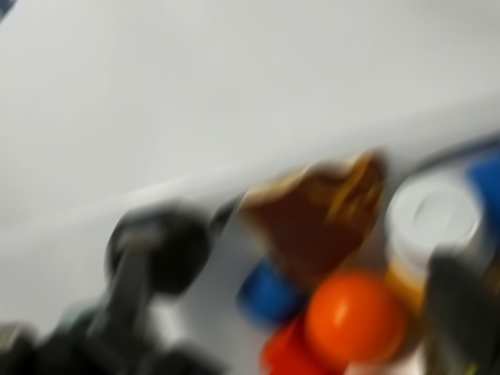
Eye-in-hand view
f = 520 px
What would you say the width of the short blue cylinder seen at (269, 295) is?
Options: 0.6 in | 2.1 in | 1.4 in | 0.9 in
1.4 in
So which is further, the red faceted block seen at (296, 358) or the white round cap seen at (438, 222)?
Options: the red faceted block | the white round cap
the red faceted block
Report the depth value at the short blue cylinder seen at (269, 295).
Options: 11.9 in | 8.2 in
11.9 in
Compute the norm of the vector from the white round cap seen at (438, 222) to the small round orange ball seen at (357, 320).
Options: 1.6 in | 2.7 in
2.7 in
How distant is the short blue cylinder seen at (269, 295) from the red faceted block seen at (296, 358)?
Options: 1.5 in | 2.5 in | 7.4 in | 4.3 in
1.5 in
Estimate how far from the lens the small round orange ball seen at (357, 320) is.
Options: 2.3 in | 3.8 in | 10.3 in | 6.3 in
10.3 in
